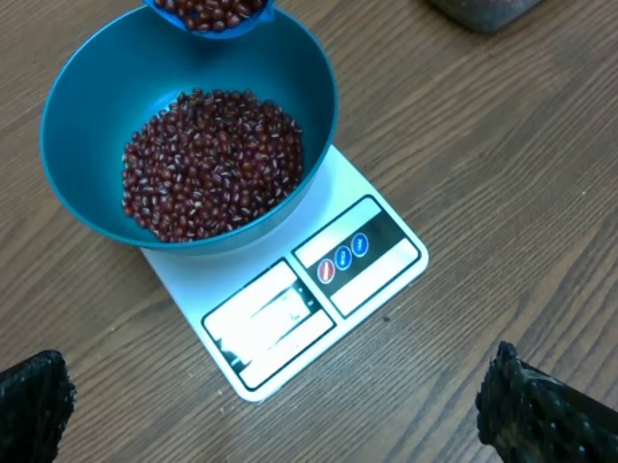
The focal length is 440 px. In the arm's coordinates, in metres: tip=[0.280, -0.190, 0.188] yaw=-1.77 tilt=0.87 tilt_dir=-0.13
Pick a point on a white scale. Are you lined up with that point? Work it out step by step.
White scale: pixel (272, 297)
Going straight down, the gripper lands at: (308, 400)
Error right in the image: about -0.023 m
Error up in the image: about 0.062 m
Image right, in the arm's axes = (cos(yaw), sin(yaw)) = (cos(-1.77), sin(-1.77)) = (-0.198, -0.980)
Image up, in the arm's axes = (-sin(yaw), cos(yaw)) = (0.980, -0.198)
Move = error right * image right + error up * image up = -0.023 * (-0.198, -0.980) + 0.062 * (0.980, -0.198) = (0.065, 0.010) m
New position = tip + move = (0.280, -0.190) + (0.065, 0.010) = (0.345, -0.180) m
Length of the move = sqrt(0.065^2 + 0.010^2) = 0.066 m
Lined up (within 0.02 m)? 0.066 >= 0.02, so no
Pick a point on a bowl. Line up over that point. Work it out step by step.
Bowl: pixel (143, 62)
Going straight down, the gripper lands at: (308, 400)
Error right in the image: about -0.105 m
Error up in the image: about 0.208 m
Image right, in the arm's axes = (cos(yaw), sin(yaw)) = (cos(-1.77), sin(-1.77)) = (-0.198, -0.980)
Image up, in the arm's axes = (-sin(yaw), cos(yaw)) = (0.980, -0.198)
Move = error right * image right + error up * image up = -0.105 * (-0.198, -0.980) + 0.208 * (0.980, -0.198) = (0.225, 0.062) m
New position = tip + move = (0.280, -0.190) + (0.225, 0.062) = (0.505, -0.128) m
Length of the move = sqrt(0.225^2 + 0.062^2) = 0.233 m
Lined up before moving (within 0.02 m)? 0.233 >= 0.02, so no
